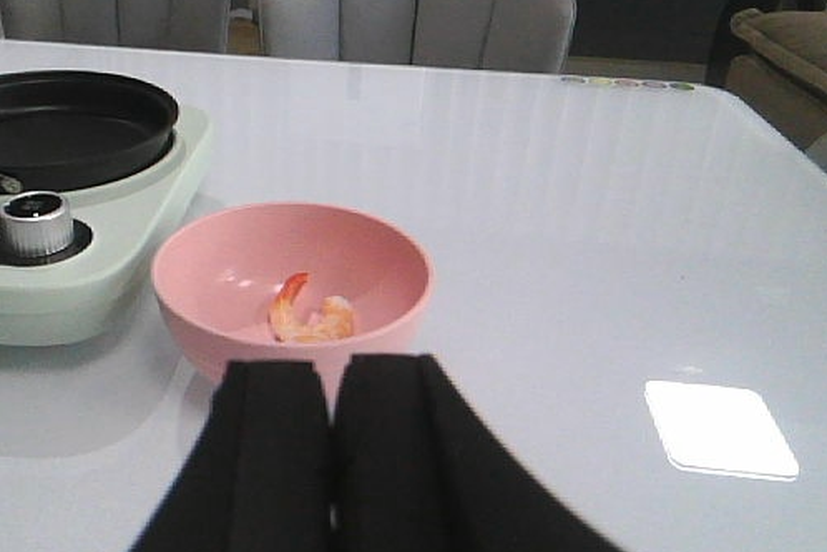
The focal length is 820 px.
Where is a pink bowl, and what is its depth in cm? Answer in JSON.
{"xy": [220, 273], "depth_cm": 42.2}
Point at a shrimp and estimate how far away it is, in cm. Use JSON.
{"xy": [329, 325], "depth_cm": 41.2}
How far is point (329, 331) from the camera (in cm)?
40.8
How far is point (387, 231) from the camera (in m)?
0.424
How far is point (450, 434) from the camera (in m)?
0.092
